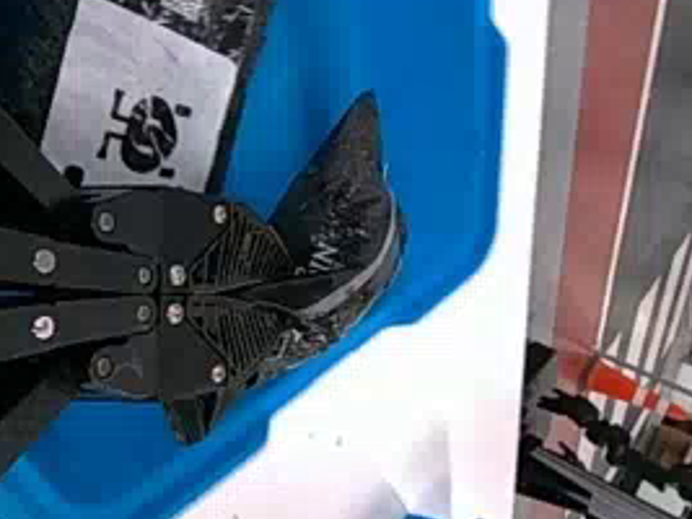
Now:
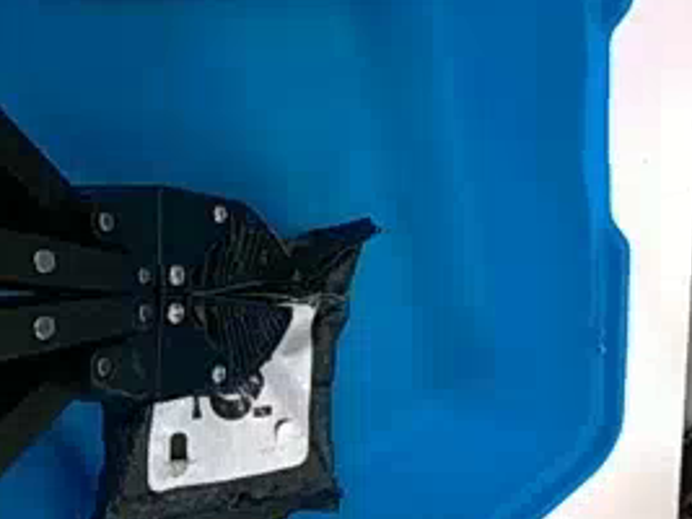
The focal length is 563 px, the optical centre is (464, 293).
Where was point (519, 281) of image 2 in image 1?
[405, 89]
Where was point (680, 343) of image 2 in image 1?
[527, 208]
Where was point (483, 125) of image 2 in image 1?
out of view
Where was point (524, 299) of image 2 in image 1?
[410, 108]
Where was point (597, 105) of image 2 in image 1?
out of view
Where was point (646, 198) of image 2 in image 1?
hidden
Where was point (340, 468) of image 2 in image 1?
hidden
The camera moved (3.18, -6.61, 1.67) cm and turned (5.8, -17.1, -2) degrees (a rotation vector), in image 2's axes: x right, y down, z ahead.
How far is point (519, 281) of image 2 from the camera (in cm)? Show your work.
Match in image 1: (405, 89)
Lens distortion: small
Corrected for the turn = (405, 89) rotated by (-5.8, 17.1, 2) degrees = (580, 150)
Shift in y = 150 − 281 = -131 px
Pixels from centre = 150 − 293 = -143 px
Depth = (focal length × move down − pixels from centre × move ahead) ÷ shift = (563 × (-6.61) − (-143) × 1.67) ÷ (-131) = (-3721.43 − (-238.81)) ÷ (-131) = -3482.62 ÷ (-131) = 26.6 cm
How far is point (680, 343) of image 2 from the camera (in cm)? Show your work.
Match in image 1: (527, 208)
Lens distortion: small
Corrected for the turn = (527, 208) rotated by (-5.8, 17.1, 2) degrees = (709, 267)
Shift in y = 267 − 343 = -76 px
Pixels from centre = 267 − 293 = -26 px
Depth = (focal length × move down − pixels from centre × move ahead) ÷ shift = (563 × (-6.61) − (-26) × 1.67) ÷ (-76) = (-3721.43 − (-43.42)) ÷ (-76) = -3678.01 ÷ (-76) = 48.4 cm
